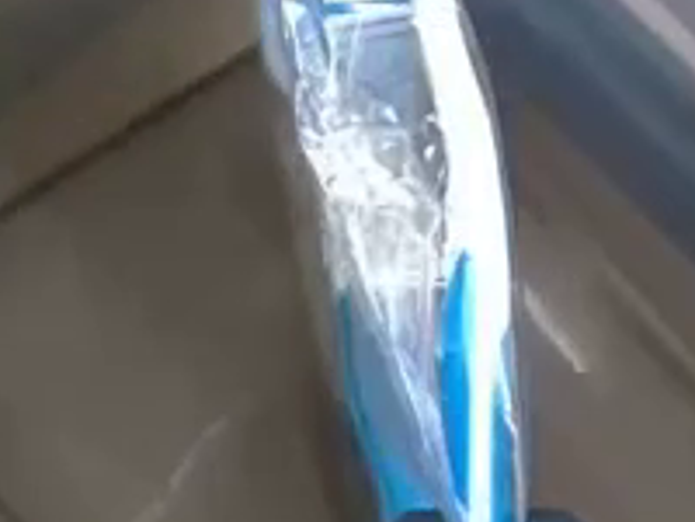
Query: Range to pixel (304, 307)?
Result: Approximately 21.3cm.
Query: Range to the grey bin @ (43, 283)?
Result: Approximately 20.8cm.
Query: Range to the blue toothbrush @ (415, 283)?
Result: Approximately 11.7cm.
